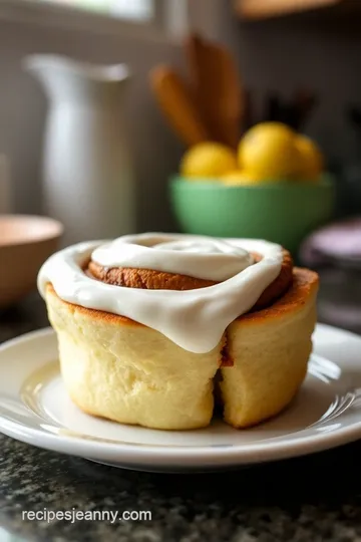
Give me the range from the camera to the wooden utensil @ (216,88).
Approximately 51.4 inches
Which lies at the greater depth: the lemon @ (269,152) or the surface at (184,262)?
The lemon @ (269,152)
Report the depth value at the white ceramic pitcher.
Approximately 45.7 inches
Say the depth of the green ceramic bowl @ (253,209).
Approximately 47.1 inches
